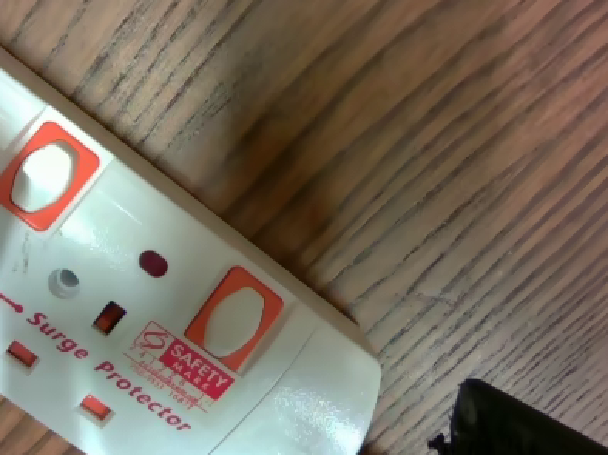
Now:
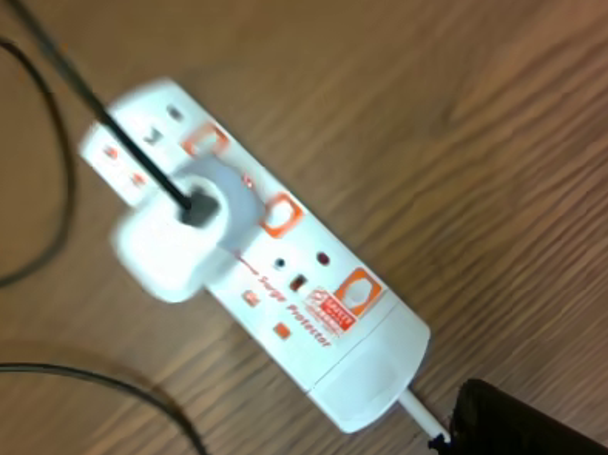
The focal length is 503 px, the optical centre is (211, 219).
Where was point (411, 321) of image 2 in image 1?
[343, 359]
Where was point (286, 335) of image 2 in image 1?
[104, 416]
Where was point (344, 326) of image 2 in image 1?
[214, 391]
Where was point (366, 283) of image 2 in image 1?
[251, 296]
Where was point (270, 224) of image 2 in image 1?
[26, 204]
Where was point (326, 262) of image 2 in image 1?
[161, 270]
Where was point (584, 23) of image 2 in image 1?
out of view
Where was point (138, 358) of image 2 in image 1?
out of view
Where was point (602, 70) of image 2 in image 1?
out of view
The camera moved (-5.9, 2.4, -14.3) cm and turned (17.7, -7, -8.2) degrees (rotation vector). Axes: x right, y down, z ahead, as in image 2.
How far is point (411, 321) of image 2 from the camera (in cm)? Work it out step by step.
In image 1: (343, 359)
Lens distortion: small
Corrected for the turn = (343, 359) rotated by (-17.7, 7, 8.2) degrees = (400, 587)
Disparity in y = 587 − 321 = 266 px
Pixels from centre = 587 − 219 = 368 px
Depth = (focal length × move down − pixels from centre × move ahead) / disparity = (503 × 2.4 − 368 × (-14.3)) / 266 = (1207.2 − (-5262.4)) / 266 = 6469.6 / 266 = 24.3 cm
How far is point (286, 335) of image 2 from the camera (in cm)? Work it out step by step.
In image 1: (104, 416)
Lens distortion: small
Corrected for the turn = (104, 416) rotated by (-17.7, 7, 8.2) degrees = (110, 601)
Disparity in y = 601 − 335 = 266 px
Pixels from centre = 601 − 219 = 382 px
Depth = (focal length × move down − pixels from centre × move ahead) / disparity = (503 × 2.4 − 382 × (-14.3)) / 266 = (1207.2 − (-5462.6)) / 266 = 6669.8 / 266 = 25.1 cm
